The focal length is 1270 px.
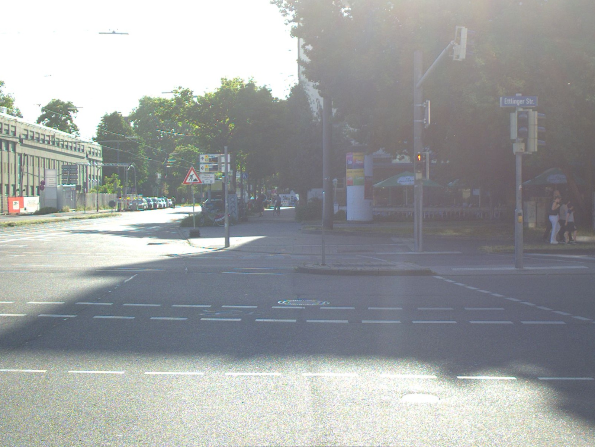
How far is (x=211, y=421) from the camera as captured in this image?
8.98m

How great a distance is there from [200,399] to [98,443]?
1.86m

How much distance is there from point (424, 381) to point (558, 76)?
33.3 metres

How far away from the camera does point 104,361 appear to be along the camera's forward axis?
12334 millimetres

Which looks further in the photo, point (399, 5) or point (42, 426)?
point (399, 5)

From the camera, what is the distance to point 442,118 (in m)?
44.8

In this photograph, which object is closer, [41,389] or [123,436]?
[123,436]

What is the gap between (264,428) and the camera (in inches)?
348

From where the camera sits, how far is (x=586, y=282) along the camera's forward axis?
2258 cm

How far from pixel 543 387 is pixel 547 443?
102 inches

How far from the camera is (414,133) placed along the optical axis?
45549 millimetres

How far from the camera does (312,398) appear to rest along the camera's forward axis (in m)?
10.2

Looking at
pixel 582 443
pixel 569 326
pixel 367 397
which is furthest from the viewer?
pixel 569 326

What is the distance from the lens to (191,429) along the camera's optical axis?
8.89 metres

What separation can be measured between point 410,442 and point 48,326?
773cm

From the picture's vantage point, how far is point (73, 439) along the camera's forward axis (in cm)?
842

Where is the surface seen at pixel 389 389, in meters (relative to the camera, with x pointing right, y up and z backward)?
(0.78, -1.40, -10.88)

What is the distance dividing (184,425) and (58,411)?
1169 millimetres

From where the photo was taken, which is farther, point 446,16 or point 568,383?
point 446,16

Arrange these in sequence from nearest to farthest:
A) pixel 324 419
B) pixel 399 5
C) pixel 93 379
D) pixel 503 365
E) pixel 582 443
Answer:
pixel 582 443
pixel 324 419
pixel 93 379
pixel 503 365
pixel 399 5

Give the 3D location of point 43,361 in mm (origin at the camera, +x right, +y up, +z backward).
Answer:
(-2439, -1319, -12290)

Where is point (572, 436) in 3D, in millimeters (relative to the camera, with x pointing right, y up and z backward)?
(1896, -1453, -8760)

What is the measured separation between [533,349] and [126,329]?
191 inches
